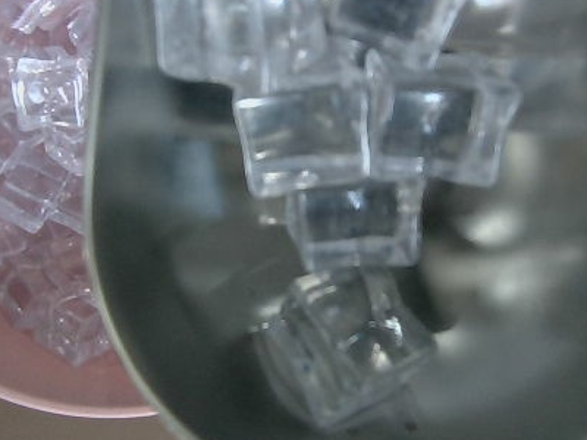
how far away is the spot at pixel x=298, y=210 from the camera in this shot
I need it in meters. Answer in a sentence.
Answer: The spot at pixel x=298, y=210 lies at roughly 0.122 meters from the camera.
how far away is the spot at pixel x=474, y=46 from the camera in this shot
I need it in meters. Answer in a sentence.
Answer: The spot at pixel x=474, y=46 lies at roughly 0.124 meters from the camera.
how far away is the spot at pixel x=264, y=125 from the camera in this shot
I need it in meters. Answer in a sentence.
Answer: The spot at pixel x=264, y=125 lies at roughly 0.118 meters from the camera.
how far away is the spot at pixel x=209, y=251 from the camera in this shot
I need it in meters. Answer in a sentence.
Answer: The spot at pixel x=209, y=251 lies at roughly 0.129 meters from the camera.
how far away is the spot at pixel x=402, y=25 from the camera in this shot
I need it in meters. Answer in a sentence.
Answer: The spot at pixel x=402, y=25 lies at roughly 0.118 meters from the camera.
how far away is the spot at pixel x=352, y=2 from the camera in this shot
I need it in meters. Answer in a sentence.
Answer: The spot at pixel x=352, y=2 lies at roughly 0.116 meters from the camera.
